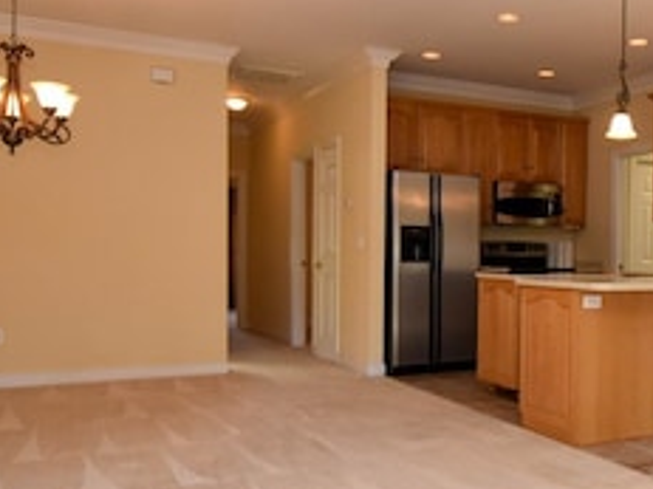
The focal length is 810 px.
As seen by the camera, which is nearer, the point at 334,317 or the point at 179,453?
the point at 179,453

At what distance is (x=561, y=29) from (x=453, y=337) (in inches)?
115

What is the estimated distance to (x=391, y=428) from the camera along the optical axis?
486 cm

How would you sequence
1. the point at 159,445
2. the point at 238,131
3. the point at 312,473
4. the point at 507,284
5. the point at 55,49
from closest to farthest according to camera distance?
the point at 312,473 → the point at 159,445 → the point at 507,284 → the point at 55,49 → the point at 238,131

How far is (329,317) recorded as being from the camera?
26.5 feet

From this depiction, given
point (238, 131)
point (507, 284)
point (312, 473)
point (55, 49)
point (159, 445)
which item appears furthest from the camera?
point (238, 131)

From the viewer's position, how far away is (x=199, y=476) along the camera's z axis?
4.04 metres

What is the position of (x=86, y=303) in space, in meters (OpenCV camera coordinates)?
(-1.73, 0.47, 6.97)

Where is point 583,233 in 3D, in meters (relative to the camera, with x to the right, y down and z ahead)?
(2.67, -0.13, 8.08)

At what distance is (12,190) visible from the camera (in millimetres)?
6829

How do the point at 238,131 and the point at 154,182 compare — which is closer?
the point at 154,182

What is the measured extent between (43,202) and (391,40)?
9.39 ft

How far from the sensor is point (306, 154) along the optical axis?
8720 millimetres

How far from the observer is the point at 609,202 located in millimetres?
7668

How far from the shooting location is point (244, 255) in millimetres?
11375

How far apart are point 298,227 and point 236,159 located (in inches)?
103

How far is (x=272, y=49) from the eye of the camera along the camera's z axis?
7043mm

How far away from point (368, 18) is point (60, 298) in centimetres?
318

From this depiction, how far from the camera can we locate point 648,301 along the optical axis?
14.2 ft

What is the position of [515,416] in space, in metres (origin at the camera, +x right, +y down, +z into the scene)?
(1.22, 1.12, 5.06)

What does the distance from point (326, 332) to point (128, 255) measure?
201 centimetres

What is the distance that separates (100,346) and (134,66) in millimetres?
2203

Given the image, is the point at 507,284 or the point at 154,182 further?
the point at 154,182
